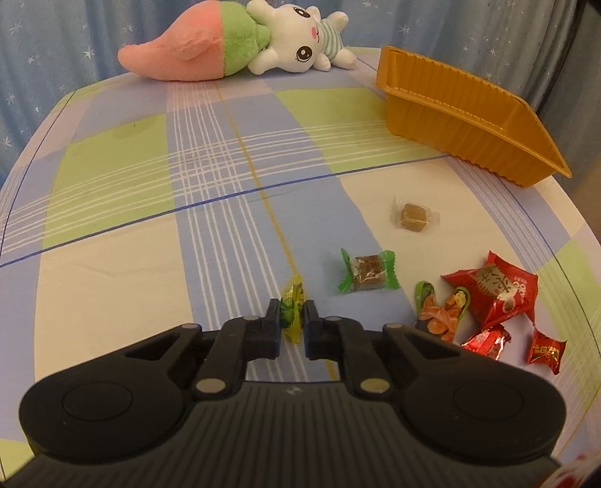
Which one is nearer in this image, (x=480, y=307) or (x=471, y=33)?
(x=480, y=307)

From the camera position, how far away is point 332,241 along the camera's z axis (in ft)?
0.706

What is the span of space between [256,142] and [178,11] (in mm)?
500

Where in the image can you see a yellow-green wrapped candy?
[293, 300]

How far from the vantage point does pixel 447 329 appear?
0.477 ft

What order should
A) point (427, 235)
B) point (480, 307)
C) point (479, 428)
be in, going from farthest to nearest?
point (427, 235)
point (480, 307)
point (479, 428)

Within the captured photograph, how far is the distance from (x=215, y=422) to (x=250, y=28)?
42.4 cm

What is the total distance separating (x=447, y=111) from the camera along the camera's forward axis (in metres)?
0.230

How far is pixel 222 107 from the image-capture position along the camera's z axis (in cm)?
32.0

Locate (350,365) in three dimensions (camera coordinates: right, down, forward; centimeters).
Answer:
(1.5, 3.5, 7.0)

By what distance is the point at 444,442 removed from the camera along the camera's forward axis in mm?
38

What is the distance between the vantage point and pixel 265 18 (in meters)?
0.322

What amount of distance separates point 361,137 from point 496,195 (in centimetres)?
17.8

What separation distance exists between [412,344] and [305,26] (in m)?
0.436

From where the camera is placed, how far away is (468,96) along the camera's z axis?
0.353m

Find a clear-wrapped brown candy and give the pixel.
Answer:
[413,218]

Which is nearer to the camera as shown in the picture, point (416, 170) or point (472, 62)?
point (416, 170)

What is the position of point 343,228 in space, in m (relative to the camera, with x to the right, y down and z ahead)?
(0.040, -0.008, 0.223)

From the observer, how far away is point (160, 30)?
44.7 cm

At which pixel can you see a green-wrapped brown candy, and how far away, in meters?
[368,271], 0.185 meters
